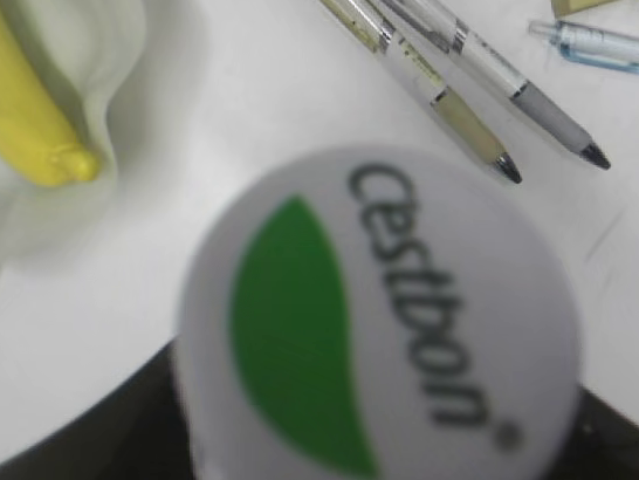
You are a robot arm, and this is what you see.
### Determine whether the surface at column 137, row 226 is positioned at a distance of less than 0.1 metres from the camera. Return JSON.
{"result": false}

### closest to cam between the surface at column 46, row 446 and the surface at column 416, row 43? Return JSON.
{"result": "surface at column 46, row 446"}

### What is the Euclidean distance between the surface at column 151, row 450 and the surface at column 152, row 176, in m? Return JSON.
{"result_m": 0.210}

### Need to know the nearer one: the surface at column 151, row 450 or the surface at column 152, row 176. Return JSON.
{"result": "surface at column 151, row 450"}

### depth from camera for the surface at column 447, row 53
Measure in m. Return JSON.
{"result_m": 0.255}

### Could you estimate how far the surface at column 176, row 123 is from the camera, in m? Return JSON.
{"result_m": 0.272}

